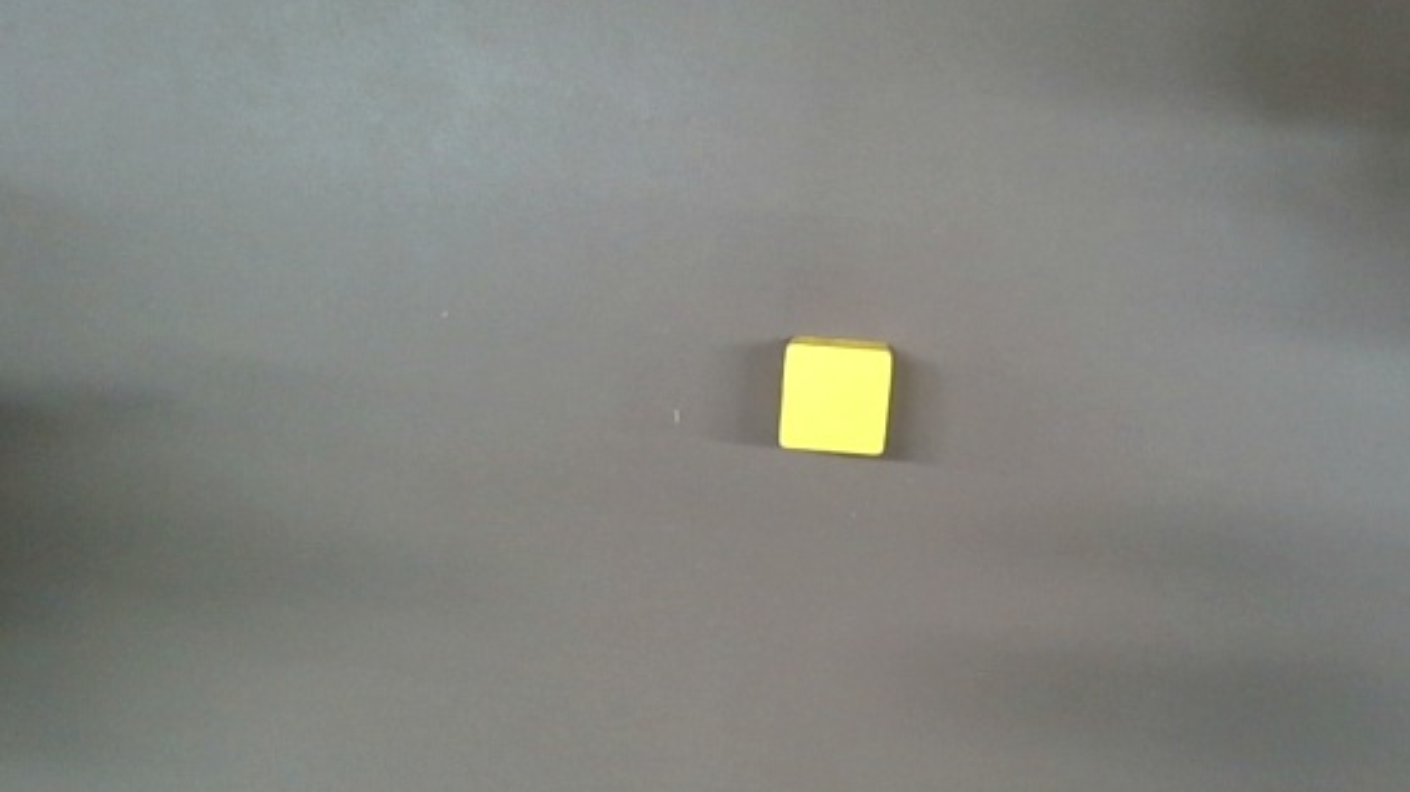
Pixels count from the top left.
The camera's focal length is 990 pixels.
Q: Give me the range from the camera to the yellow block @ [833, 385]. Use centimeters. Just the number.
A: 45.9
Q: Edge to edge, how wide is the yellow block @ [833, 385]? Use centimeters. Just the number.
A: 5.0
